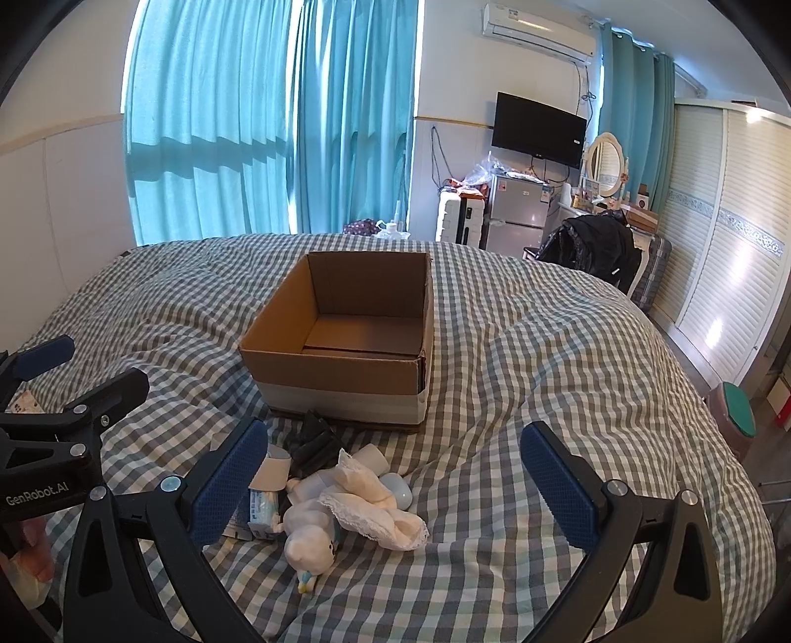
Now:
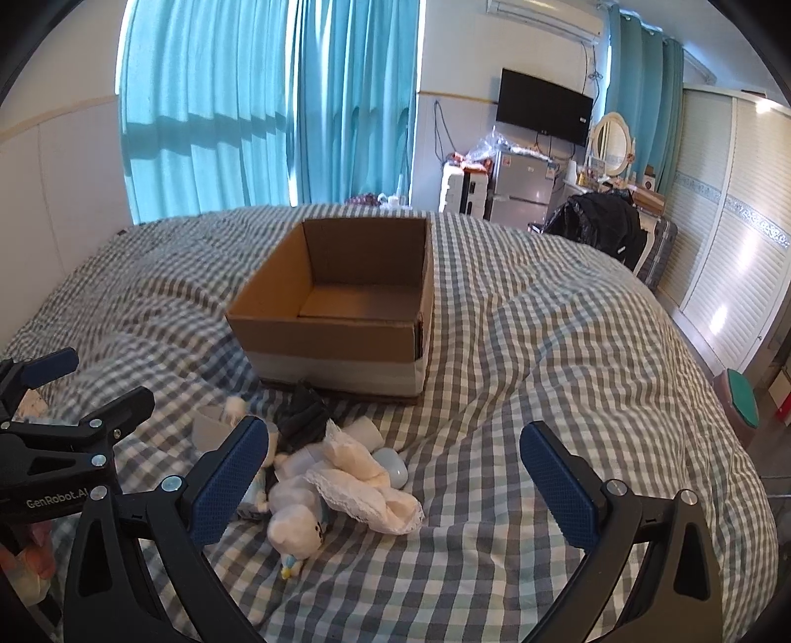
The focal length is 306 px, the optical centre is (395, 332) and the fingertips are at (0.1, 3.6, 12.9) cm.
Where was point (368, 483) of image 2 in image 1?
[377, 505]
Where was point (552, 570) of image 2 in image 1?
[545, 579]
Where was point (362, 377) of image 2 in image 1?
[367, 407]
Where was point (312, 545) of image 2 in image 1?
[327, 562]
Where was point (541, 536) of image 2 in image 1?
[535, 549]
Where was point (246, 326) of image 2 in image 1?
[257, 359]
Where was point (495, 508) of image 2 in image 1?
[493, 525]
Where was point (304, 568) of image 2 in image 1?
[318, 583]
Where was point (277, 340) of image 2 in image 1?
[288, 372]
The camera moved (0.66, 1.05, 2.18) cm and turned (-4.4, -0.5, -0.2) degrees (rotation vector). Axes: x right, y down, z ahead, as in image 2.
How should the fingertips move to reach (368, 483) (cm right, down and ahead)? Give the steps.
In image 1: (377, 505)
Lens distortion: noticeable, but triangulation still works here
Without the rotation = (377, 505) rotated by (4.4, 0.5, 0.2) degrees = (380, 475)
Parallax in x = 380 - 368 = 12 px
Pixels from centre = 380 - 395 = -15 px
Depth = (focal length · move right - pixels from centre · move ahead) / parallax = (306 · 0.66 - (-15) · 2.18) / 12 = (201.96 - (-32.7)) / 12 = 234.66 / 12 = 19.6 cm
Right of the camera ≈ -1.9 cm
Down from the camera ≈ 10.6 cm
Offset = (right, down, depth) - fingertips = (-1.9, 10.6, 19.6) - (0.1, 3.6, 12.9) = (-2.0, 7.0, 6.7) cm
Between the fingers? no
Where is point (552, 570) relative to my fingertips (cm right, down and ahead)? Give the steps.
In image 1: (545, 579)
Lens distortion: too large to triangulate
Estimated depth ≈ 12.0 cm
Right of the camera ≈ 9.2 cm
Down from the camera ≈ 13.9 cm
Offset = (right, down, depth) - fingertips = (9.2, 13.9, 12.0) - (0.1, 3.6, 12.9) = (9.1, 10.3, -0.9) cm
Between the fingers? no
